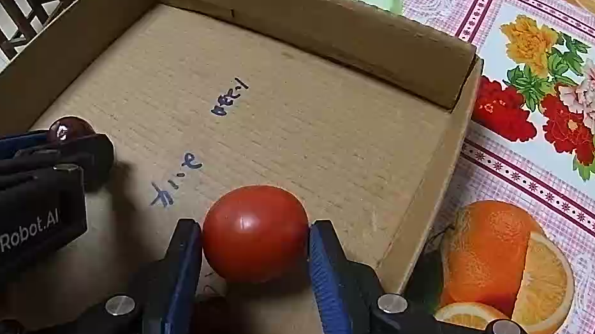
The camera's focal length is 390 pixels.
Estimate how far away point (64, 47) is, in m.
0.206
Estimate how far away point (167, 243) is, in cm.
14.7
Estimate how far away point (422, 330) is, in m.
0.068
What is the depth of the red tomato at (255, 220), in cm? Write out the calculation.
True size ≈ 3.1 cm
Edges: (255, 185), (255, 283)
Size in pixels = 283 − 185 = 98 px
Distance from the camera = focal length × true size / size in pixels = 390 × 3.1 / 98 = 12.3 cm
